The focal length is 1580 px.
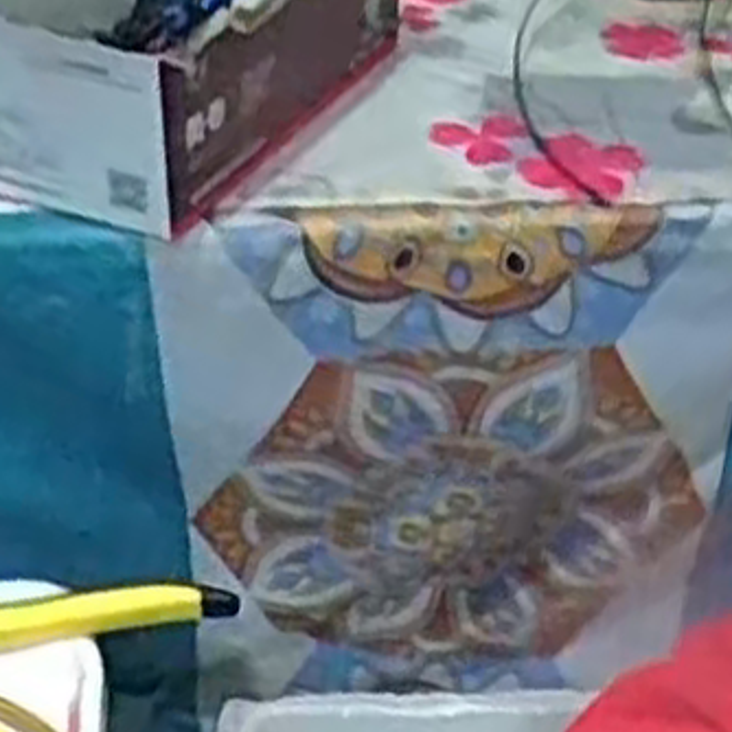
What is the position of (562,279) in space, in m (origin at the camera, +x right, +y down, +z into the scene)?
(0.101, -0.045, 0.809)

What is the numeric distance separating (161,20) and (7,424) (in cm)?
22.6

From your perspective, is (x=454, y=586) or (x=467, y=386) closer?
(x=467, y=386)

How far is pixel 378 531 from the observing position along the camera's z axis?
93.4 cm

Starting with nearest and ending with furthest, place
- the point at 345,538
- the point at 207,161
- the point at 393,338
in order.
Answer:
the point at 207,161
the point at 393,338
the point at 345,538

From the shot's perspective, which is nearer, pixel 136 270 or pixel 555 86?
pixel 136 270

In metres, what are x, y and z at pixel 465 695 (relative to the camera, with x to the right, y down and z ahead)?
(0.065, 0.215, 1.020)

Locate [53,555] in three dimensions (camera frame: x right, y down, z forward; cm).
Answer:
(-17.8, 10.9, 92.6)

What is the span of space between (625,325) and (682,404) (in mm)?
78

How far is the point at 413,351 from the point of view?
837 millimetres

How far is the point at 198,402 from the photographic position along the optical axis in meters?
0.851

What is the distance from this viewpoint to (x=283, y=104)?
793mm

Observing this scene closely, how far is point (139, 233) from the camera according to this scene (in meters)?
0.768

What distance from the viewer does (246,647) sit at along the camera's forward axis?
0.998m

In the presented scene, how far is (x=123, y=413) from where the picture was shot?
851mm

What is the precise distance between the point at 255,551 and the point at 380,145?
0.850ft

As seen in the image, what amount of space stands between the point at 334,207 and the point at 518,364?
0.446ft

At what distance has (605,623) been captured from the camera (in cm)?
98.5

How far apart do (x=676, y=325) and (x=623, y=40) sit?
19.3 cm

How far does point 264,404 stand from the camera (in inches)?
33.69

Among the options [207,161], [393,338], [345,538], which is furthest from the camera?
[345,538]

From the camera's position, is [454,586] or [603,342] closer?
[603,342]

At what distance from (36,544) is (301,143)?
0.922 ft
